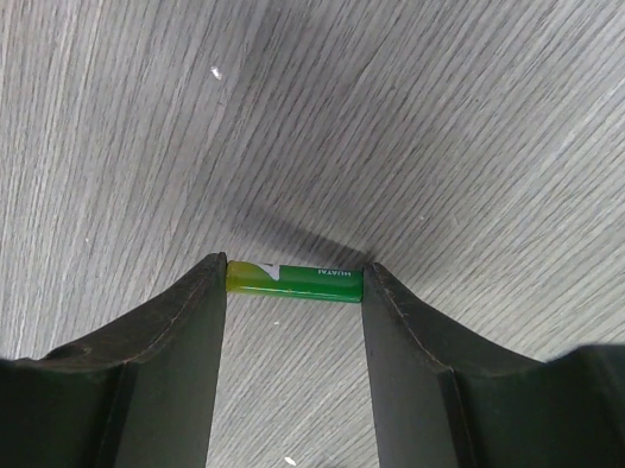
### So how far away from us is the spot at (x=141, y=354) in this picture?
0.075 metres

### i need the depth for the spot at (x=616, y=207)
0.120 metres

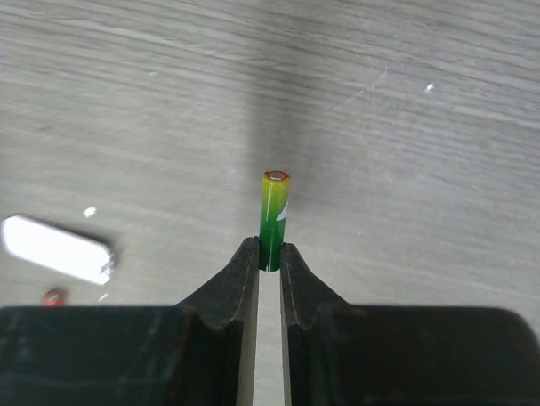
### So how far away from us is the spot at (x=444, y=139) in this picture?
0.146 metres

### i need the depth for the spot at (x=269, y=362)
0.229 metres

